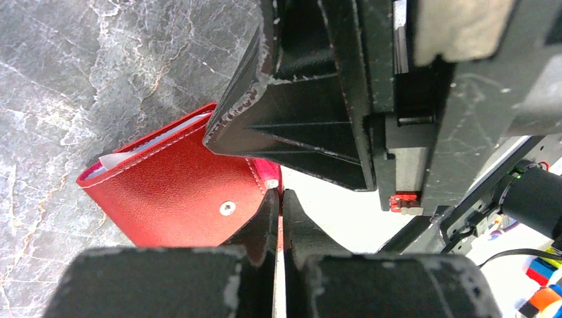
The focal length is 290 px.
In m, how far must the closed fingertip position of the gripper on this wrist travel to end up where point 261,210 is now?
0.038

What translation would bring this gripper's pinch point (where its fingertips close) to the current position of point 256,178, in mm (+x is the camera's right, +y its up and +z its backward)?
(-15, 8, -15)

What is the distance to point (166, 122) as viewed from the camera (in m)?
0.146

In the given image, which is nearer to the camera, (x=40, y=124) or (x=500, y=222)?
(x=40, y=124)

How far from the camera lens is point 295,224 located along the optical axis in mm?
96

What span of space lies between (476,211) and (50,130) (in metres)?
0.379

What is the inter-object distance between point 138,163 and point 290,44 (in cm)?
10.1

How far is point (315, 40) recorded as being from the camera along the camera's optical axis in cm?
6.2

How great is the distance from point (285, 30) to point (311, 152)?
6.8cm

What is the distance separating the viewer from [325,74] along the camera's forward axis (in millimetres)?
64

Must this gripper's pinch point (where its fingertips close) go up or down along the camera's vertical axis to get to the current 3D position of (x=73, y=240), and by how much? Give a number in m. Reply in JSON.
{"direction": "down", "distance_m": 0.024}

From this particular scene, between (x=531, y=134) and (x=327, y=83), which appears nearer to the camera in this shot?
(x=531, y=134)

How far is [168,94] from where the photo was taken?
0.141m

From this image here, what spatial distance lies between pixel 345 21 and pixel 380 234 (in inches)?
10.12

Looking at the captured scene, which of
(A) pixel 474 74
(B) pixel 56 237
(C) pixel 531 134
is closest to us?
(A) pixel 474 74

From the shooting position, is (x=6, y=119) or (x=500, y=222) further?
(x=500, y=222)

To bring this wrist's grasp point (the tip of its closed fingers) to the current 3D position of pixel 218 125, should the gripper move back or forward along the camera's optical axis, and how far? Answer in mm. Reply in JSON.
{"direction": "back", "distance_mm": 36}

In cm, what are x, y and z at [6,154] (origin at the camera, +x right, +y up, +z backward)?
(-12.0, 0.3, -12.3)

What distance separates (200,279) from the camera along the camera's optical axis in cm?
3.1

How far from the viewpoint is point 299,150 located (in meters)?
0.123

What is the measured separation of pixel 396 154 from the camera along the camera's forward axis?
66 mm

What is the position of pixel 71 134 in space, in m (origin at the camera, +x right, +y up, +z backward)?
(-0.098, 0.012, -0.130)

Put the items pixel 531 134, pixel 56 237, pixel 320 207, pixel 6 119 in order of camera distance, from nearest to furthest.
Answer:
pixel 531 134 < pixel 6 119 < pixel 56 237 < pixel 320 207

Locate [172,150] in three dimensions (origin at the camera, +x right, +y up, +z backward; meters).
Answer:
(-0.054, 0.005, -0.137)

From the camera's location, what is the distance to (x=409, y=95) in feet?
0.215

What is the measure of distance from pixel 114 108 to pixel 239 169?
0.218 feet

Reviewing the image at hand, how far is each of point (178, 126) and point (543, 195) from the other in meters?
0.351
